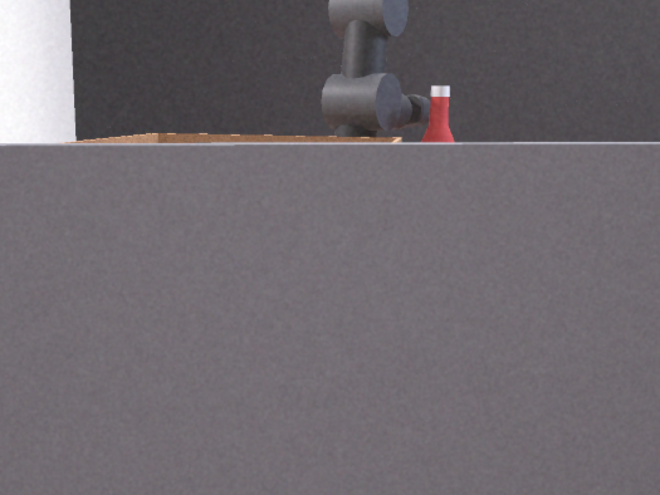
camera to the point at (394, 199) distance pls
(Unit: centimetres) Digits only. 45
how far away is the point at (225, 320) from the camera in this shot
(Unit: centimetres) Digits only. 43
Please tell me the depth of the point at (401, 263) as seen from the camera. (Unit: centimetres) Digits only. 46
